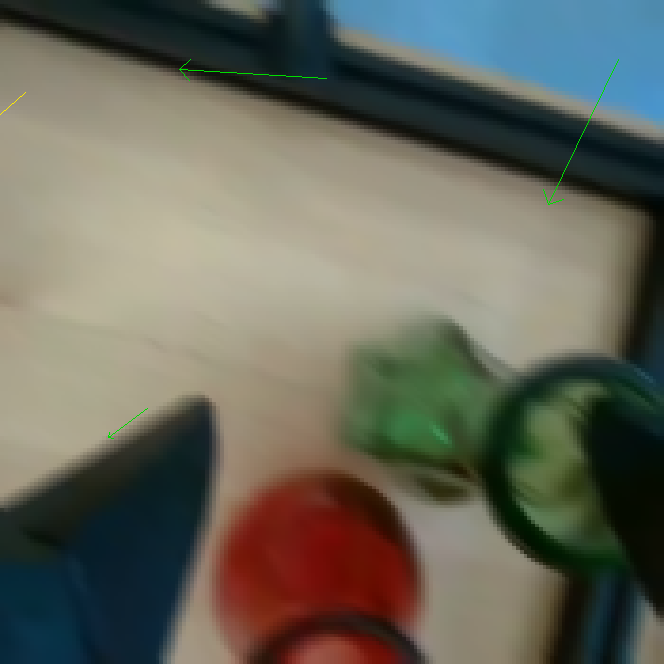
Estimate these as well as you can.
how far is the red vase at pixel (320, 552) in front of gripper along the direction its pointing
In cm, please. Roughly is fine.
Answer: 3 cm.
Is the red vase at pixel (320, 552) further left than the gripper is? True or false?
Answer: True.
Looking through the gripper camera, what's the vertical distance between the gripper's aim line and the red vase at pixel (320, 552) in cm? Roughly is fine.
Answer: Down by 6 cm.
